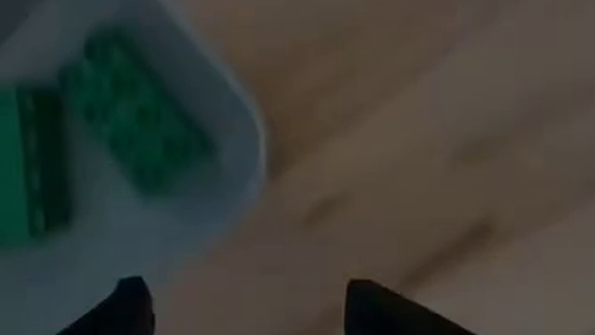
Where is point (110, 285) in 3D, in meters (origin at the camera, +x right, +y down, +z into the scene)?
(-0.083, 0.052, 0.245)

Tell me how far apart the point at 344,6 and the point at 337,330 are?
0.127 meters

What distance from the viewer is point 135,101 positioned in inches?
8.61

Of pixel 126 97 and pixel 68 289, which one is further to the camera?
pixel 68 289

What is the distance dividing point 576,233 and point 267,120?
0.392ft

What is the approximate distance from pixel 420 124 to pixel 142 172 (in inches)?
4.21

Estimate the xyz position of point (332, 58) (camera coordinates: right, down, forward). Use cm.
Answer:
(1.2, -4.2, 23.3)

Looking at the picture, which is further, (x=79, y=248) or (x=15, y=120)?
(x=79, y=248)

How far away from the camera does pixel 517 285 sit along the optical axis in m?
0.227

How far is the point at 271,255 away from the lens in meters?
0.238

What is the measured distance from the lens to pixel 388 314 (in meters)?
0.091

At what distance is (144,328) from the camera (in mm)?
84

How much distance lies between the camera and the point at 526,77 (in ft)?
0.737

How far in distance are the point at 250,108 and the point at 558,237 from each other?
134 millimetres

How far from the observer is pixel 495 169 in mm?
227

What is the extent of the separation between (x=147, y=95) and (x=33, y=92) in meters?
0.049

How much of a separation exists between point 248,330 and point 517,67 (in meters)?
0.144

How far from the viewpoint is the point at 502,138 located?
0.742ft

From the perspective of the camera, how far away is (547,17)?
22.3 centimetres

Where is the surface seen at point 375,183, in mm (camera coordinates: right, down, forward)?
(29, 7, 232)

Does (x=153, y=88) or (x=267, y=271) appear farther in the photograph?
(x=267, y=271)
